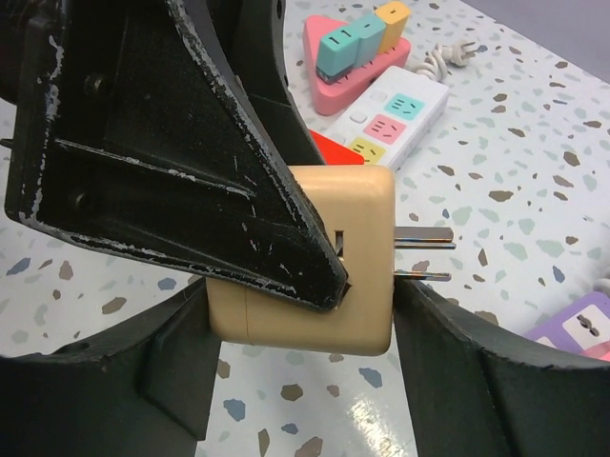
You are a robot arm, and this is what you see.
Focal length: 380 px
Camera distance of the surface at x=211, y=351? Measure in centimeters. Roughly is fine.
9 centimeters
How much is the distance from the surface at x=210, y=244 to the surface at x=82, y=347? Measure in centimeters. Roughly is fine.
4 centimeters
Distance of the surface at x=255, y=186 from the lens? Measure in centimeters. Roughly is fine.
9 centimeters
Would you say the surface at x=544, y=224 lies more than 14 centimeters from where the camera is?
yes
